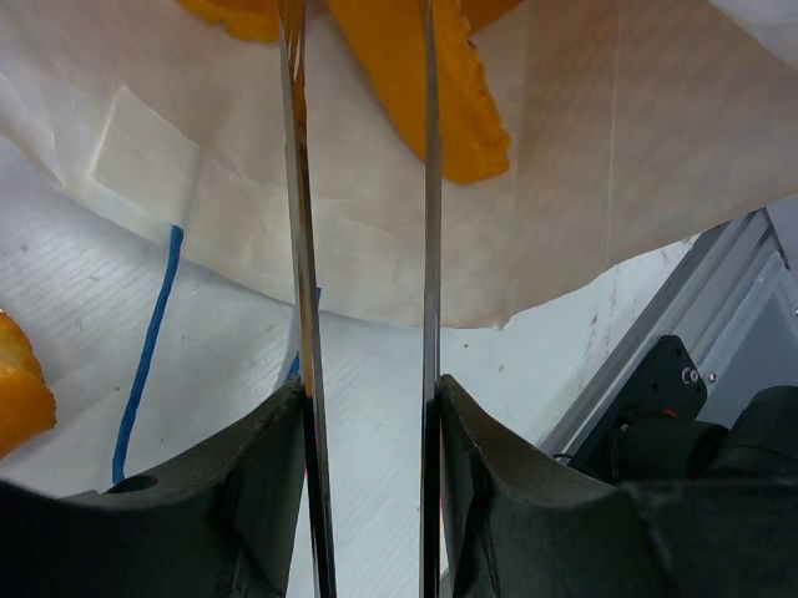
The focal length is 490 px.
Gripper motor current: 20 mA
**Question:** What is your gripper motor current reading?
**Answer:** My gripper motor current reading is 20 mA.

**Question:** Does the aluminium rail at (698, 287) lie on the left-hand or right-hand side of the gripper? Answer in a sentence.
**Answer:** Pretty sure it's right.

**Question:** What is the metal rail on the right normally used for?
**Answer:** A metal rail like that is normally used to build a frame or to mount equipment.

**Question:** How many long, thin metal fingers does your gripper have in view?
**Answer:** There are two long, thin metal fingers.

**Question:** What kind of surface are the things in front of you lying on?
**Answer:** A white, flat surface

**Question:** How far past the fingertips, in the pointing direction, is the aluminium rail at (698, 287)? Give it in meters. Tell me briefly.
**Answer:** Approximately 0.211 metres.

